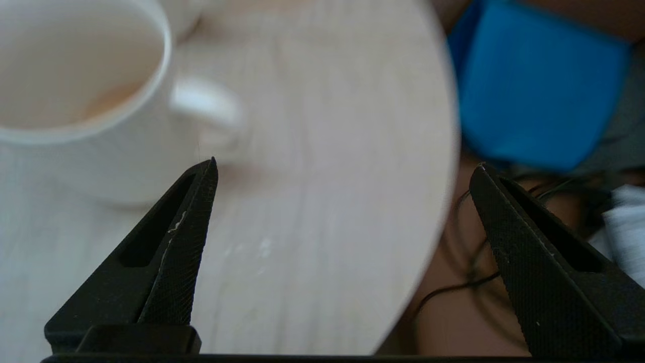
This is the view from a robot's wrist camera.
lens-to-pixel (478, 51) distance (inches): 20
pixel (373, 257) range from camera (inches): 8
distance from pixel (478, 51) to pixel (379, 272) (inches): 17
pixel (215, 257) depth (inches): 8
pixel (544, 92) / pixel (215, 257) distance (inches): 22
